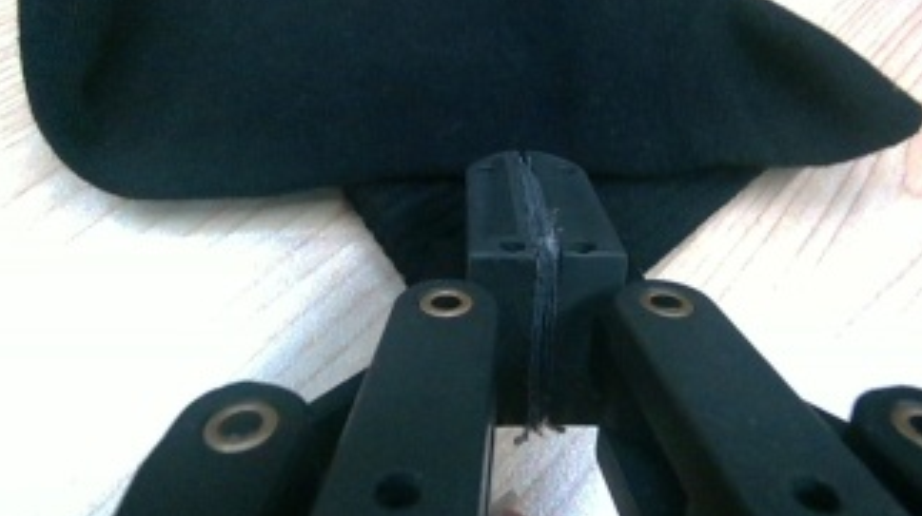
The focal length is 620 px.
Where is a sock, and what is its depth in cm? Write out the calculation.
Pixel: (275, 49)
Endpoints: (22, 36), (855, 55)
Apparent span = sqrt((855 - 22)**2 + (55 - 36)**2) = 833 px
Physical span ~ 17.2 cm
Distance = focal length * physical span / apparent span = 620 * 17.2 / 833 = 12.8 cm
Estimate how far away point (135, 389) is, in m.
0.106
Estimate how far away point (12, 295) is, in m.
0.112
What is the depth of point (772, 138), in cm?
13.3
